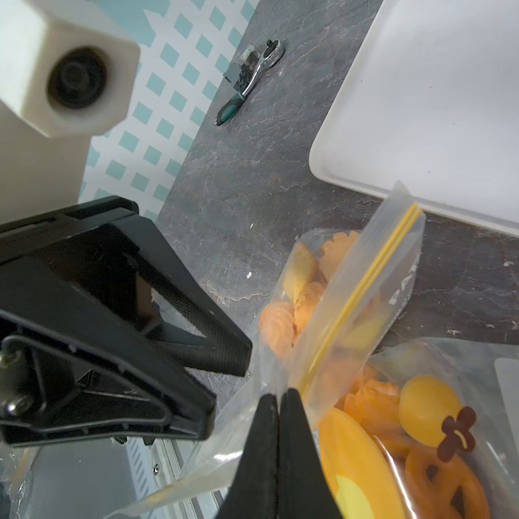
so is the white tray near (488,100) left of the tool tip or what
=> no
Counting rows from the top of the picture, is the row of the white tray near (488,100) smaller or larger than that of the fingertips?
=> smaller
